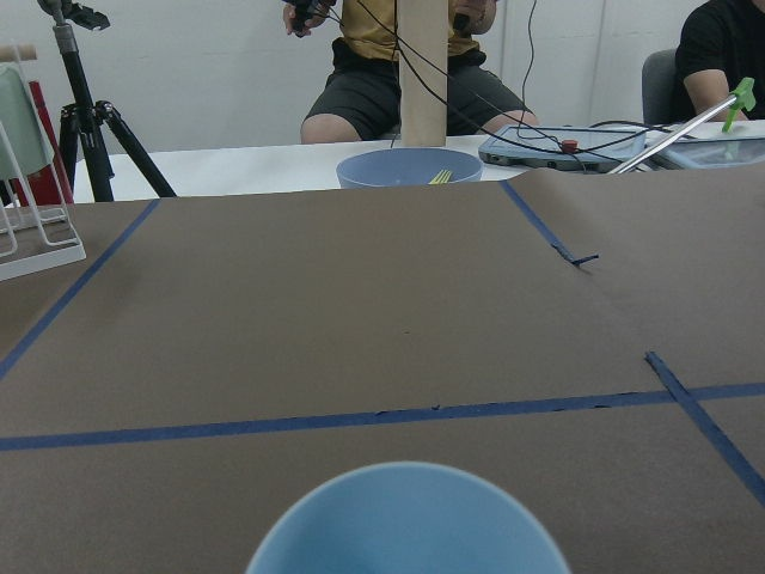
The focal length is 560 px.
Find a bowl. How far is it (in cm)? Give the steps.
Location: (399, 166)
Opposite edges: (336, 170), (482, 162)
Size in the image = sqrt((482 - 336)^2 + (170 - 162)^2) = 146 px
Physical size ≈ 19.8 cm
Depth = focal length * physical size / size in the image = 560 * 19.8 / 146 = 75.9 cm
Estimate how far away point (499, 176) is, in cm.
101.0
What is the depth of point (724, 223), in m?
0.521
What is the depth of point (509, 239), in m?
0.502
